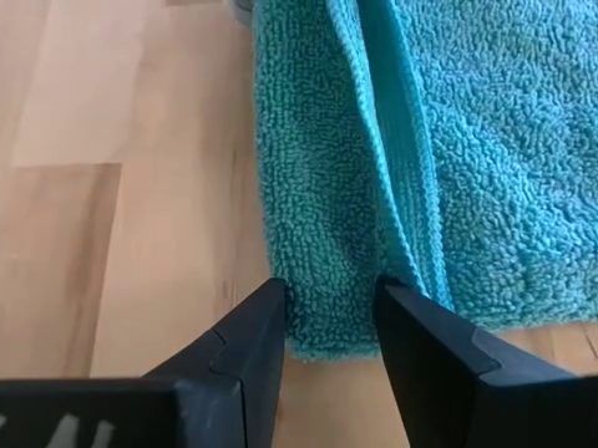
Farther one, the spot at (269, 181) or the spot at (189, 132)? spot at (189, 132)
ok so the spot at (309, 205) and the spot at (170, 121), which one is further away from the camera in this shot spot at (170, 121)
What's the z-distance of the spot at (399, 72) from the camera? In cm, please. 13.5
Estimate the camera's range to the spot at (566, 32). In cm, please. 14.0
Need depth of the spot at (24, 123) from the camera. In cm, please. 15.2
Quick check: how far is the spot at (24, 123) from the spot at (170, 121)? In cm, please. 5.8
